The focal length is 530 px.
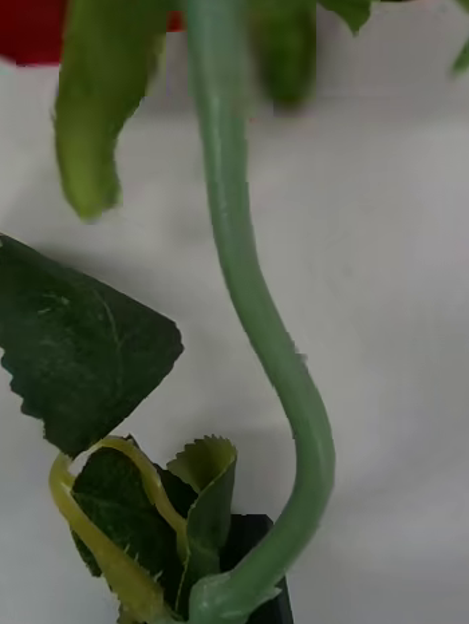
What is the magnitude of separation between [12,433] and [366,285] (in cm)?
7.6

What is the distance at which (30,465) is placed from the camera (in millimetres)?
108

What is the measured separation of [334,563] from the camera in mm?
110

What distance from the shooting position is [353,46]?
0.089m

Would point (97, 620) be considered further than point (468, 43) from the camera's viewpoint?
Yes

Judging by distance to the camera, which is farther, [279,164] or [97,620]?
[97,620]

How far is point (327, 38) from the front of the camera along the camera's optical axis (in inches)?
3.48

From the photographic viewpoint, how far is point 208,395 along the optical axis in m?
0.103

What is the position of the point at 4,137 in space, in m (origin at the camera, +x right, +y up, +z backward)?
(-0.043, 0.033, -0.094)

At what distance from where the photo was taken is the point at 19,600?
11.5 cm

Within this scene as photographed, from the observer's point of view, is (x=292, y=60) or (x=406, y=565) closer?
(x=292, y=60)

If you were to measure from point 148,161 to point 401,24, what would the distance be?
50mm

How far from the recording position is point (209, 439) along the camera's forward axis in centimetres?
10.3

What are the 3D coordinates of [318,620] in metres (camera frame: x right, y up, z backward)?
(0.017, -0.063, -0.113)

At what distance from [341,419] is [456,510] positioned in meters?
0.028

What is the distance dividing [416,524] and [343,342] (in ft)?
0.128

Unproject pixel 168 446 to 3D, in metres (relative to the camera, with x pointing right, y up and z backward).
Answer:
(-0.013, -0.027, -0.106)

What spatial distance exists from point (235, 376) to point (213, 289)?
1.7cm

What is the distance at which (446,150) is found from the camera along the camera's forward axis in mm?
92

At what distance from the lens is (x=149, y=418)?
0.345 ft
